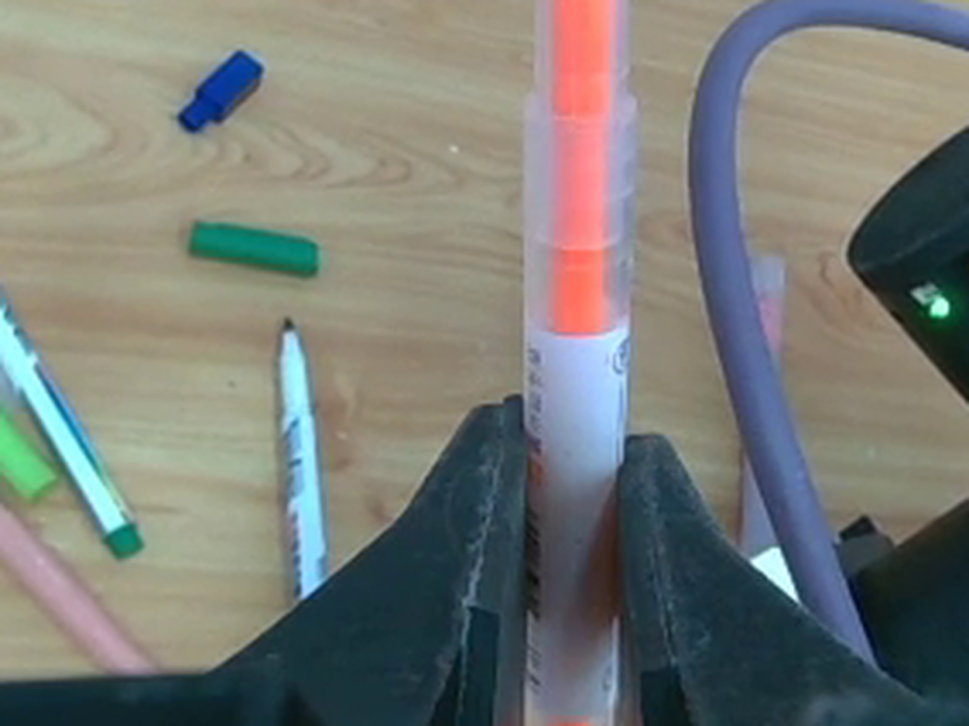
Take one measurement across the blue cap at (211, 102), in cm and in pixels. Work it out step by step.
True size ≈ 3.4 cm
Edge pixels: (184, 130), (255, 59)
Size in the image = sqrt((255 - 184)^2 + (130 - 59)^2) = 100 px
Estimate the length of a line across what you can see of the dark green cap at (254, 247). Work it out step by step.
True size ≈ 4.3 cm
Edge pixels: (189, 236), (321, 259)
Size in the image = sqrt((321 - 189)^2 + (259 - 236)^2) = 134 px
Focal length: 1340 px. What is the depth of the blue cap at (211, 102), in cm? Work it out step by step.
Depth = focal length * true size / size in the image = 1340 * 3.4 / 100 = 45.6 cm
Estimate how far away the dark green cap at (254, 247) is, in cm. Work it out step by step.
Depth = focal length * true size / size in the image = 1340 * 4.3 / 134 = 43.0 cm
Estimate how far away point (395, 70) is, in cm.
49.7
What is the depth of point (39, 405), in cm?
39.1
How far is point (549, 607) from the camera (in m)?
0.134
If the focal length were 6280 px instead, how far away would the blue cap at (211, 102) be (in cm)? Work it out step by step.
Depth = focal length * true size / size in the image = 6280 * 3.4 / 100 = 213.5 cm
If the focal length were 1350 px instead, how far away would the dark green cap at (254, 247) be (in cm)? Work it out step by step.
Depth = focal length * true size / size in the image = 1350 * 4.3 / 134 = 43.3 cm
